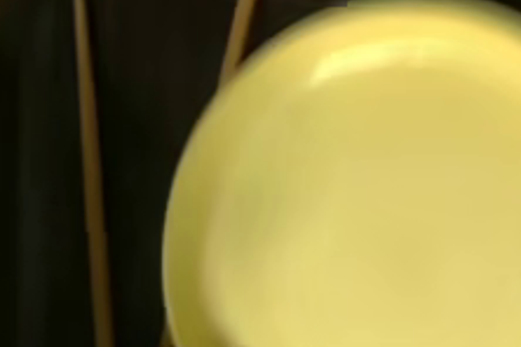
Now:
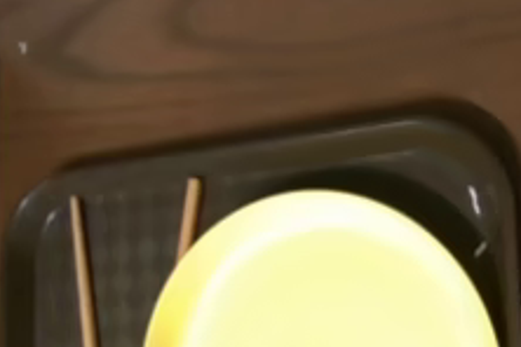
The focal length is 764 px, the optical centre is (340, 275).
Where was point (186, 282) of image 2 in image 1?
[233, 111]
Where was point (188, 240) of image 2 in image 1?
[240, 51]
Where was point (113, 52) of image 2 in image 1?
out of view
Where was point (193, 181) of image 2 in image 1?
out of view
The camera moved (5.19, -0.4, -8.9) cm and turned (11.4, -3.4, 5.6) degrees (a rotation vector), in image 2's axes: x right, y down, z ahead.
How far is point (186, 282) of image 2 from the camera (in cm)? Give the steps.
Same point in image 1: (233, 111)
Lens distortion: small
Without the rotation = (233, 111) rotated by (-11.4, 3.4, -5.6) degrees = (273, 274)
Disparity in x = 273 − 186 = 87 px
Pixels from centre = 273 − 340 = -67 px
Depth = (focal length × move right − pixels from centre × move ahead) / disparity = (764 × 5.19 − (-67) × (-8.9)) / 87 = (3965.16 − 596.3) / 87 = 3368.86 / 87 = 38.7 cm
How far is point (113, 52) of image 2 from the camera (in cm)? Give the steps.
Same point in image 1: out of view, so can't triangulate
Estimated depth ≈ 44.3 cm
